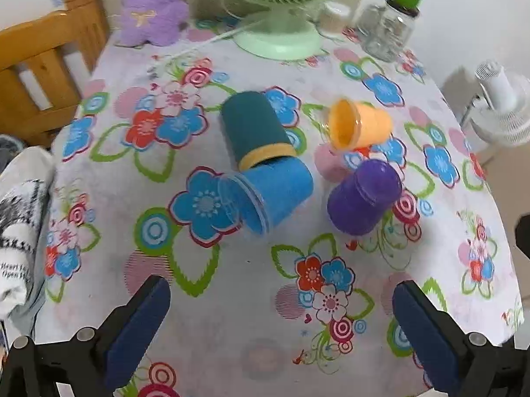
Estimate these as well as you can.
Left or right: which way does the purple plush toy at pixel (154, 10) travel to reach the blue cup at pixel (258, 197) in this shot?
right
Is the blue cup at pixel (258, 197) too big across to fit between gripper fingers set to 3 cm?
yep
Moving the flowered cloth at pixel (280, 340) horizontally to reach the purple plush toy at pixel (154, 10): right or left?
left
Image-space vertical direction of the blue cup at pixel (258, 197) relative to the purple plush toy at pixel (154, 10): up or down?
down
For reaching the flowered cloth at pixel (280, 340), does the blue cup at pixel (258, 197) go up or down in the picture?
down
